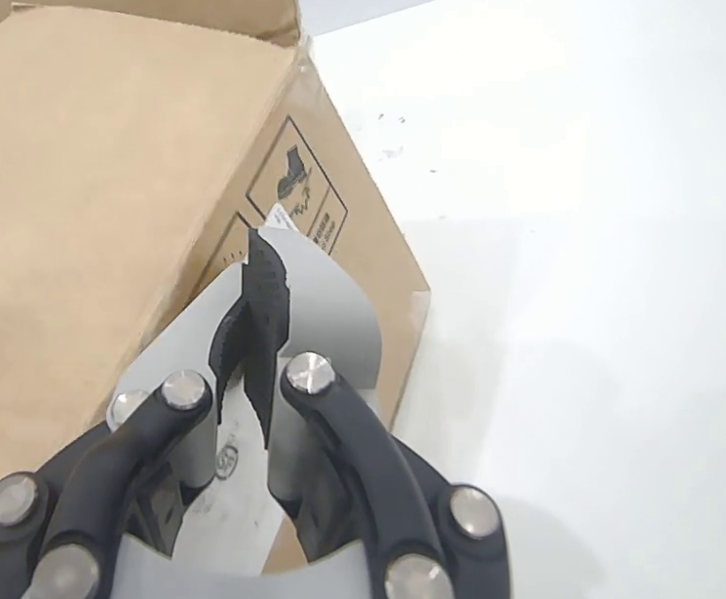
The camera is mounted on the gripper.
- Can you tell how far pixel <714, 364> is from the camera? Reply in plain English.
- About 8 inches from the camera.
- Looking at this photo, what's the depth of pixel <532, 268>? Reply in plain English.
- 10 inches or so.
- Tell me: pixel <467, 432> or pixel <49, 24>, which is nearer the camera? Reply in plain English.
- Pixel <49, 24> is closer.
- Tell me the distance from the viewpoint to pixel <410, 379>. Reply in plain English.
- It's roughly 10 inches from the lens.
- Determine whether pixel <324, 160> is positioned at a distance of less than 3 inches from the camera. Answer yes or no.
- No.
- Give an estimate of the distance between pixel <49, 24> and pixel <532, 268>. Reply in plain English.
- Just about 10 inches.
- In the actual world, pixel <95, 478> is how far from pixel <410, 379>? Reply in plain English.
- It's about 8 inches.
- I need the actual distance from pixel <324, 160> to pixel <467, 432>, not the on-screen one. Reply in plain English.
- They're about 5 inches apart.
